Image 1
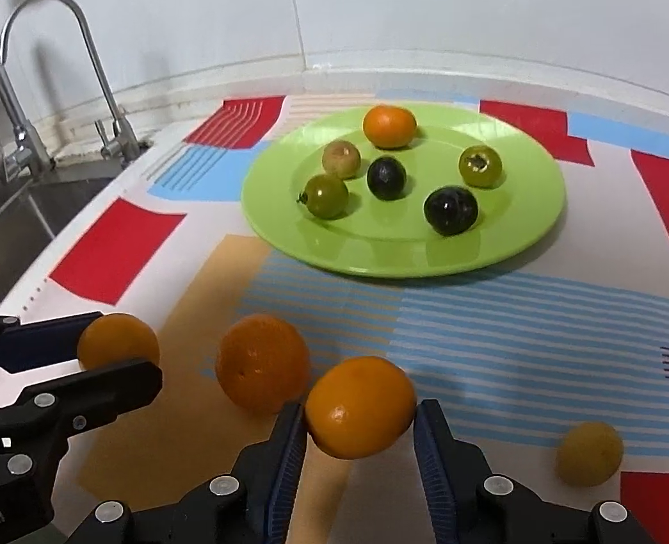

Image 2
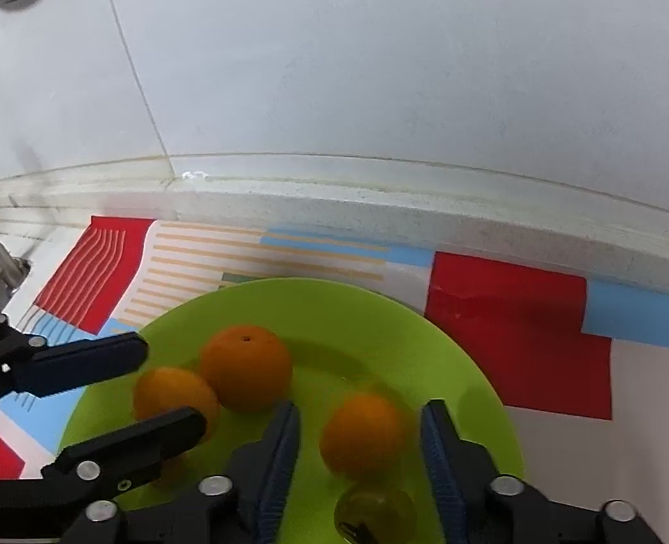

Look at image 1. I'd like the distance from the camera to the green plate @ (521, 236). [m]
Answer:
0.192 m
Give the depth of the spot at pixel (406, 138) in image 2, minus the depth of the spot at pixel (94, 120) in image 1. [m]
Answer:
-0.339 m
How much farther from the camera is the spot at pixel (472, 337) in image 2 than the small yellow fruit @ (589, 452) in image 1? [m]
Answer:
0.077 m
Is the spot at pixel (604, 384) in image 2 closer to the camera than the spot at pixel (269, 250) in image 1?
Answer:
Yes
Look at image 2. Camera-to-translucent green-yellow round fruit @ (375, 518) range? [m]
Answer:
0.113 m
